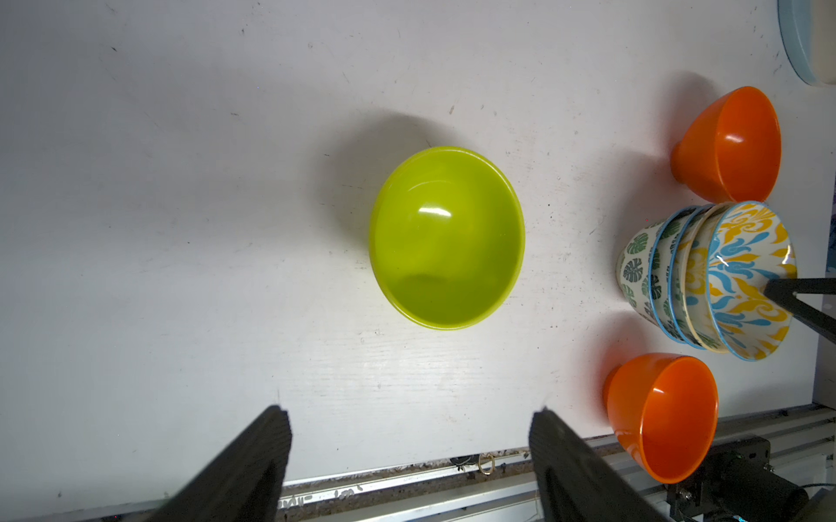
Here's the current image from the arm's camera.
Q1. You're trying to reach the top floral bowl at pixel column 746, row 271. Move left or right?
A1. right

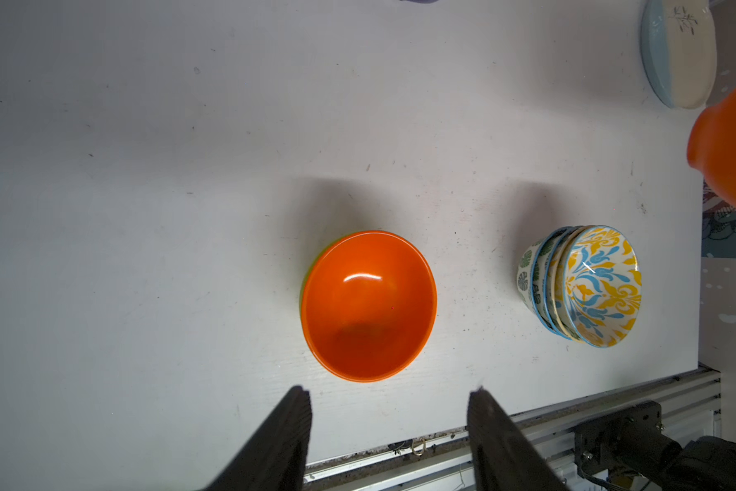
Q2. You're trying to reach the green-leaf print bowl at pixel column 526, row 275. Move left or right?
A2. right

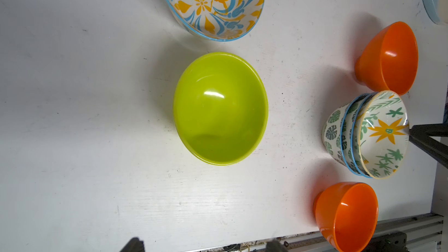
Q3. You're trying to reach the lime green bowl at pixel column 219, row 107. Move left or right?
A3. right

